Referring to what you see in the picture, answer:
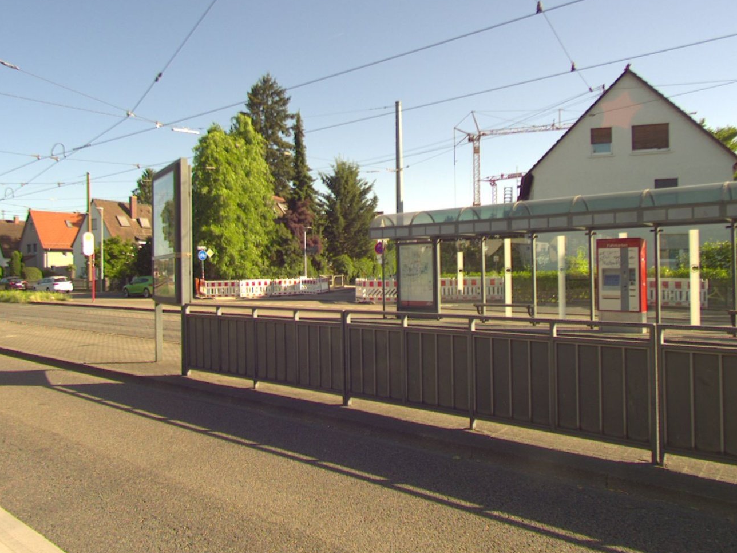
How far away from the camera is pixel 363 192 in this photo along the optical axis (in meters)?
59.1

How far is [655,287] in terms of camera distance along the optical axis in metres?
12.7

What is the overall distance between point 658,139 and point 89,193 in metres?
45.1

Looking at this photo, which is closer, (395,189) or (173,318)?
(173,318)

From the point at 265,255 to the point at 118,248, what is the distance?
68.5ft

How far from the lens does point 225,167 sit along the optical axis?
37.9m

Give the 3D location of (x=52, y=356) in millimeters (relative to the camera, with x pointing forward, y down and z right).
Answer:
(9638, 1348, -5463)

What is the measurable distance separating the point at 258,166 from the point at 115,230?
2893cm

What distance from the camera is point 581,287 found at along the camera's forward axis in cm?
2375

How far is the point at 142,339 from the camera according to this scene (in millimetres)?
12672

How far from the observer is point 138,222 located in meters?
66.0

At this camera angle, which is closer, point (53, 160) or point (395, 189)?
point (53, 160)

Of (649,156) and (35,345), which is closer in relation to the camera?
(35,345)

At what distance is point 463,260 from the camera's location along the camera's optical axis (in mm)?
15700

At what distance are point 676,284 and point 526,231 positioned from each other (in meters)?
10.1

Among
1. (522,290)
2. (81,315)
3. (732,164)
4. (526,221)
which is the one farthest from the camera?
(732,164)

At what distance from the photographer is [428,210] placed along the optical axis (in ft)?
49.9

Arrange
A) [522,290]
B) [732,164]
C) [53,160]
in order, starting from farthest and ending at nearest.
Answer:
[732,164] > [522,290] > [53,160]

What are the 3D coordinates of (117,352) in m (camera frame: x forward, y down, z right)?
(9.95, 1.32, -4.47)

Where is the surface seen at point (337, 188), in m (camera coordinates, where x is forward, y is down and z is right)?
(55.92, -8.43, -3.06)

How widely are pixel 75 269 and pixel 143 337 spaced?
5894 cm

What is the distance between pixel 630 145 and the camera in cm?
2999

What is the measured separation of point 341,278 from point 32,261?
45.6m
